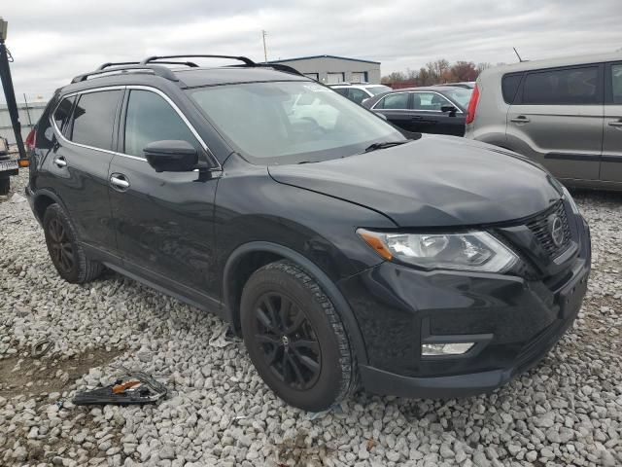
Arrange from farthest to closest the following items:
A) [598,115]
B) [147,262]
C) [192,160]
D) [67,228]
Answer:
1. [598,115]
2. [67,228]
3. [147,262]
4. [192,160]

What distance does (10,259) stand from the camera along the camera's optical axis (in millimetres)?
5535

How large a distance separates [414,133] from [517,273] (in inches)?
69.9

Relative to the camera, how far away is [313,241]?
2.28 metres

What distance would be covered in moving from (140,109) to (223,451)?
2.20 m

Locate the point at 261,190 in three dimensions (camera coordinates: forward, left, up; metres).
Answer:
(2.53, 0.24, 0.21)

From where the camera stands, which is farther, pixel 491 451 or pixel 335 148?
pixel 335 148

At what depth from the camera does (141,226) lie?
10.7 feet

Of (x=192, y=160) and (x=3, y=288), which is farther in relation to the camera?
(x=3, y=288)

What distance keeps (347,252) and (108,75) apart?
8.80 ft

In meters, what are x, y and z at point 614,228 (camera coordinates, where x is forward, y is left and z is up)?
(5.26, -3.10, 0.05)

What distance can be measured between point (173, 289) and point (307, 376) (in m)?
1.16

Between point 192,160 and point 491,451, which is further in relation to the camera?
point 192,160

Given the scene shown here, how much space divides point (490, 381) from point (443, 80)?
140ft

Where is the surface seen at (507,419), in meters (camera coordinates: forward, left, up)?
(2.49, -0.95, -0.90)

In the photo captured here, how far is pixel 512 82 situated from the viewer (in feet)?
21.0

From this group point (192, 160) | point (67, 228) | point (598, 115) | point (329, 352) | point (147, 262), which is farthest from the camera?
point (598, 115)

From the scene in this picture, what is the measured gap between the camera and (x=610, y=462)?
220cm

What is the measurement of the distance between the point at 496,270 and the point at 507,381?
493 millimetres

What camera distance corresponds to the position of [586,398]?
2.61 m

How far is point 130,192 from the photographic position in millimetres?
3273

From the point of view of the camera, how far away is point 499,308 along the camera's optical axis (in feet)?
6.83

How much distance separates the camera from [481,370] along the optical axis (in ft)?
7.08
